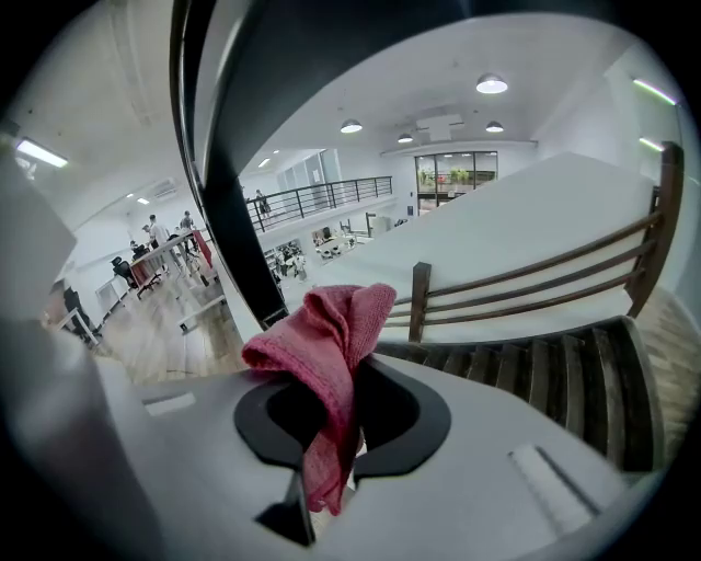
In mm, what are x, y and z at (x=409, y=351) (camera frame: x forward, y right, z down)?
(1857, 730, 937)

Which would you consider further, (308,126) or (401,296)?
(308,126)

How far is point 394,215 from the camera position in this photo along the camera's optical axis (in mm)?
7330

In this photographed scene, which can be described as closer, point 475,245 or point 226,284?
point 475,245

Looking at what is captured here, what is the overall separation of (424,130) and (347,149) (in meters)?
2.511

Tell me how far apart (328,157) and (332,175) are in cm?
67.3

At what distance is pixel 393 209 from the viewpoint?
7248 mm

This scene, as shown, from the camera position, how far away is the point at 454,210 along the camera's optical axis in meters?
1.123

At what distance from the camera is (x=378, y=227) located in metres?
7.780

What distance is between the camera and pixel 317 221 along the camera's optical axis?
448.6cm

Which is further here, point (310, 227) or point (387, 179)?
point (387, 179)

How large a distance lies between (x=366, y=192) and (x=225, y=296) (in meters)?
5.990

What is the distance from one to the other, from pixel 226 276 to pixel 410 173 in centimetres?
722.2

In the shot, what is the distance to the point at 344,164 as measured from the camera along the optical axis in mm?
4987

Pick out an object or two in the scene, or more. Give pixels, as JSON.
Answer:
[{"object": "cloth", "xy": [329, 329]}]

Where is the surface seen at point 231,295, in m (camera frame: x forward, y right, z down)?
(1.305, -1.054, 0.188)

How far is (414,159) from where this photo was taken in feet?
18.694

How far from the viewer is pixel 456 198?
3.512ft
